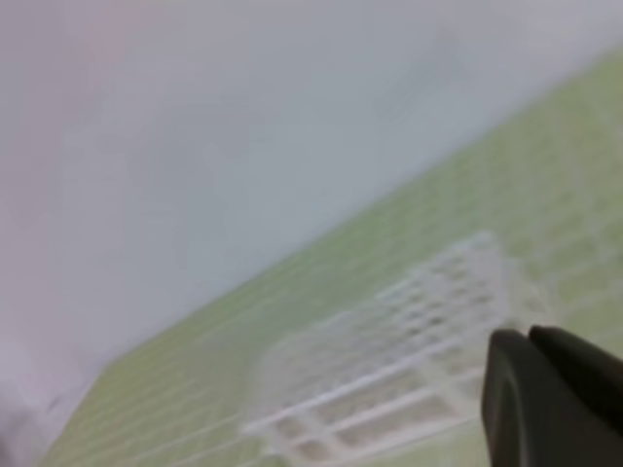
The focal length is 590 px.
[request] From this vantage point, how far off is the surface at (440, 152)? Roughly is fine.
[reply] Roughly 32 in from the viewpoint.
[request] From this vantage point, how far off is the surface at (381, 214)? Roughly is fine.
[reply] Roughly 32 in from the viewpoint.
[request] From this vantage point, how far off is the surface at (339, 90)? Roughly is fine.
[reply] Roughly 31 in from the viewpoint.
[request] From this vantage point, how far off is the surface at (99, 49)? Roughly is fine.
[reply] Roughly 34 in from the viewpoint.
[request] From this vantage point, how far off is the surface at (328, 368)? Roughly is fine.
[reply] Roughly 18 in from the viewpoint.
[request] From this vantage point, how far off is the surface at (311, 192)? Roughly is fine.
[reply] Roughly 35 in from the viewpoint.
